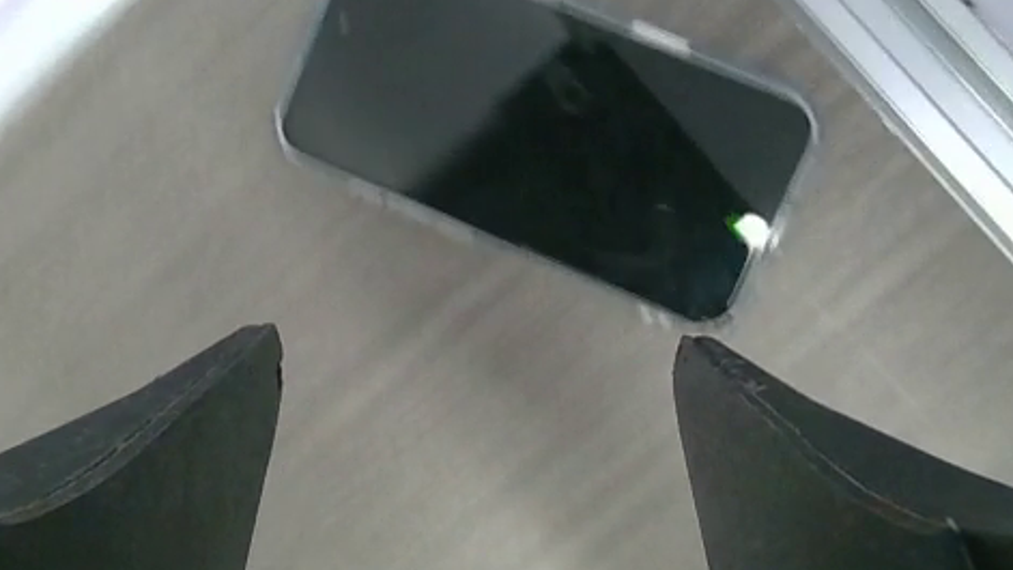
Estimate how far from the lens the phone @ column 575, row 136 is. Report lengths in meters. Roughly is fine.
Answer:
~0.25 m
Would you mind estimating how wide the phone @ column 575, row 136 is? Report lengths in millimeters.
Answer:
~72 mm
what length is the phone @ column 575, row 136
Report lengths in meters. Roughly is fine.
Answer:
~0.15 m
